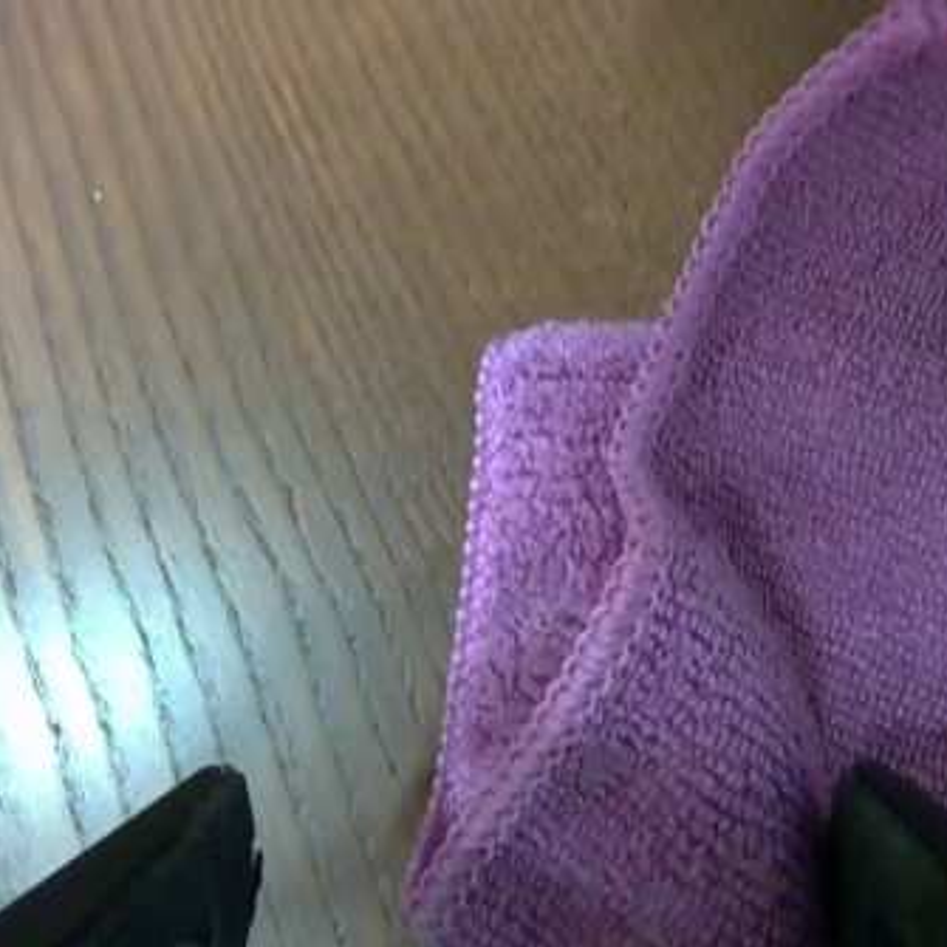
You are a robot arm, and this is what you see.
In this picture, the purple cloth @ column 880, row 524 is left of the gripper or right?
Answer:
Right
Distance the end effector must still advance to draw level with the purple cloth @ column 880, row 524? No need to be exact.
Answer:
27 millimeters
In the gripper's own coordinates, how far up or down is the purple cloth @ column 880, row 524 from its approach axis? No need to be exact.
Answer:
24 millimeters up
